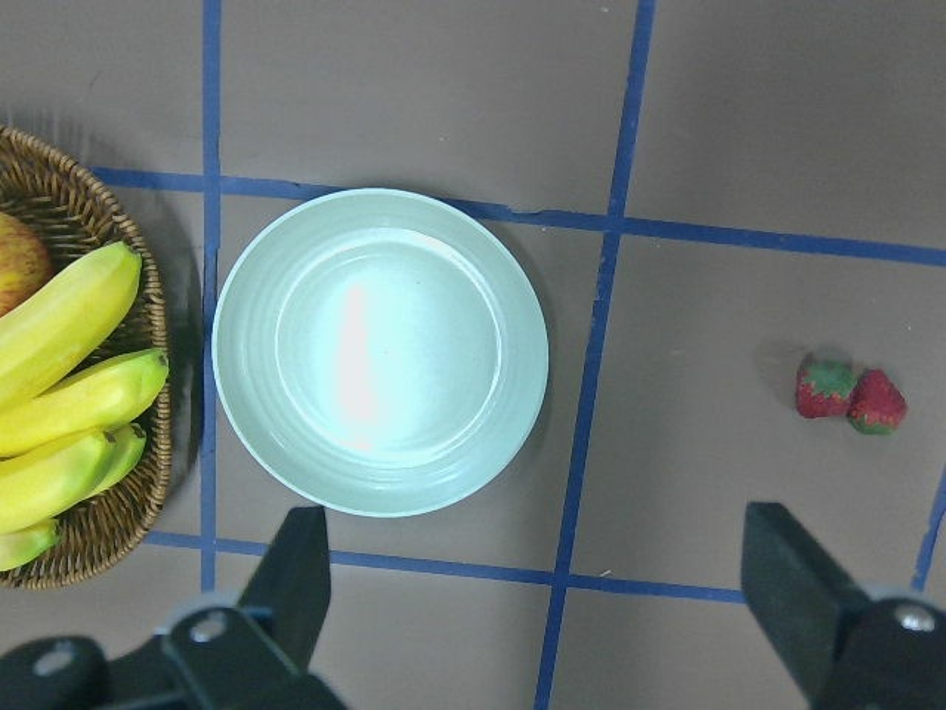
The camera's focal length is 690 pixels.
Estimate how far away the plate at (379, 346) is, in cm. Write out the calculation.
True span: about 19.6 cm
Edge pixels: (212, 352), (547, 352)
Apparent span = 547 - 212 = 335 px
Depth = focal length * true span / apparent span = 690 * 19.6 / 335 = 40.4 cm
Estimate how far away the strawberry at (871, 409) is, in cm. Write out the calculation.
True span: about 3.3 cm
Edge pixels: (855, 426), (894, 386)
Apparent span = sqrt((894 - 855)^2 + (426 - 386)^2) = 56 px
Depth = focal length * true span / apparent span = 690 * 3.3 / 56 = 40.7 cm
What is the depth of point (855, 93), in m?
0.387
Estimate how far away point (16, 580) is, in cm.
43.7
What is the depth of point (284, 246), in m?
0.396
